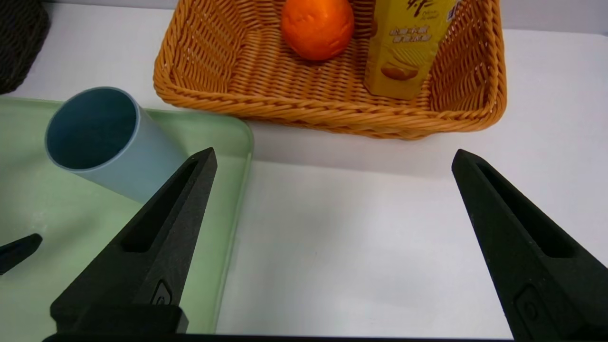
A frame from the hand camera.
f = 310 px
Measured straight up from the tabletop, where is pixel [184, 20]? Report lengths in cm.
8.7
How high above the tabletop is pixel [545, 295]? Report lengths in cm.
22.0
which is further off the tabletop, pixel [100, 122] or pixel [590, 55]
pixel [100, 122]
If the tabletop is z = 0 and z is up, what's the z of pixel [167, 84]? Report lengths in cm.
8.7
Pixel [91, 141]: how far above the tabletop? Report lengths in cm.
7.5
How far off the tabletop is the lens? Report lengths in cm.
29.6
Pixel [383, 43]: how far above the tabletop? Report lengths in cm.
9.3
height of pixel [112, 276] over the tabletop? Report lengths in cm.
23.0
